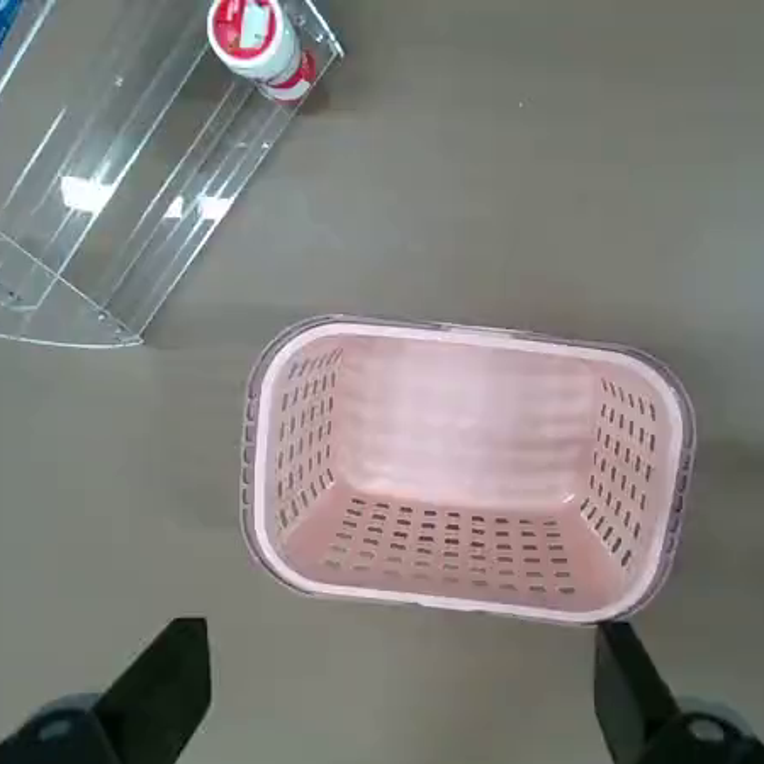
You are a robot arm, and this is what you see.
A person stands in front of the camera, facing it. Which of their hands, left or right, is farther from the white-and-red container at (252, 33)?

left

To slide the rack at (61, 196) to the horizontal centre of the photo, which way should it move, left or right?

right

